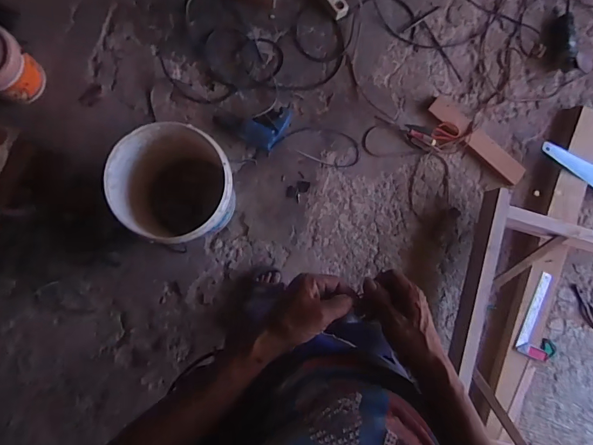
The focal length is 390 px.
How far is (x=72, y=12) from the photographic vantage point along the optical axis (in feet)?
4.584

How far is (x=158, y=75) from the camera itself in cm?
139.8

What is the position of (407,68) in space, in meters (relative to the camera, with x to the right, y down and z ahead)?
(0.414, -0.571, 1.441)

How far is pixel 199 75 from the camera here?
1412 mm

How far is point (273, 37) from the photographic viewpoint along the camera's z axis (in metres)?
1.429

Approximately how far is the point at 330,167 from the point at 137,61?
0.763 meters

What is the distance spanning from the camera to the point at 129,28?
4.611 ft

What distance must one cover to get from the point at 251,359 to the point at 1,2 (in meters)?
1.558

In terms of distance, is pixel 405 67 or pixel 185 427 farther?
pixel 405 67

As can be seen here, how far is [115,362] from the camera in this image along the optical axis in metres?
1.340

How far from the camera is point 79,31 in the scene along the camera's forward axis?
1394mm

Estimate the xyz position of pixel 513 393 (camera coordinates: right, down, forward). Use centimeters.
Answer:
(76.3, 60.0, 133.5)

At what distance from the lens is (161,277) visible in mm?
1359

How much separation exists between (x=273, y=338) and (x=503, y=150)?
1.293 m

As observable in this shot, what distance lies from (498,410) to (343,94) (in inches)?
47.58

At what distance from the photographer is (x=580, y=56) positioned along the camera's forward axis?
1421 mm

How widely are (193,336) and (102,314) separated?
304 millimetres

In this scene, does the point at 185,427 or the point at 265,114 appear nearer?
the point at 185,427

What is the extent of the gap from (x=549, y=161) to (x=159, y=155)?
1355 mm

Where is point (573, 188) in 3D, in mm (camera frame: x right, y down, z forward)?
(1035, -128, 1405)
